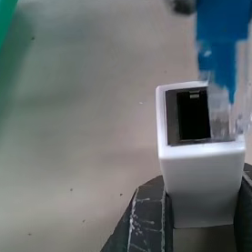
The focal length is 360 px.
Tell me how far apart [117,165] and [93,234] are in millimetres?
21

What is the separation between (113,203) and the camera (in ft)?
0.319

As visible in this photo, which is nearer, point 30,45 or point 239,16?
point 239,16

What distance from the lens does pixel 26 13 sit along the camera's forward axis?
164mm

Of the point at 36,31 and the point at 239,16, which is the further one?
the point at 36,31

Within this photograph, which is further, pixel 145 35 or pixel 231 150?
pixel 145 35

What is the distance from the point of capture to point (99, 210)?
9.7 centimetres

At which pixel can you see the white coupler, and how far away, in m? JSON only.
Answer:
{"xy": [200, 176], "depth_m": 0.076}

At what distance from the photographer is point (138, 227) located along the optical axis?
2.70 inches

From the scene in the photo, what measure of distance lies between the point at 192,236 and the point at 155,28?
0.083 m

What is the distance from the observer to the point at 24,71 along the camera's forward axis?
14.1 centimetres

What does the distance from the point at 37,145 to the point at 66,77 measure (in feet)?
0.096

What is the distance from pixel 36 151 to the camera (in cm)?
11.5

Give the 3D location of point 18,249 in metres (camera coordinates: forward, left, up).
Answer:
(0.096, 0.029, -0.033)

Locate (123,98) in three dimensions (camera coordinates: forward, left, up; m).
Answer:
(0.121, 0.001, 0.009)

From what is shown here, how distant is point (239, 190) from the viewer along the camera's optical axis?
0.081m

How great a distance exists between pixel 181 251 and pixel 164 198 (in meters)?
0.017

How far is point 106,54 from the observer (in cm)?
13.7
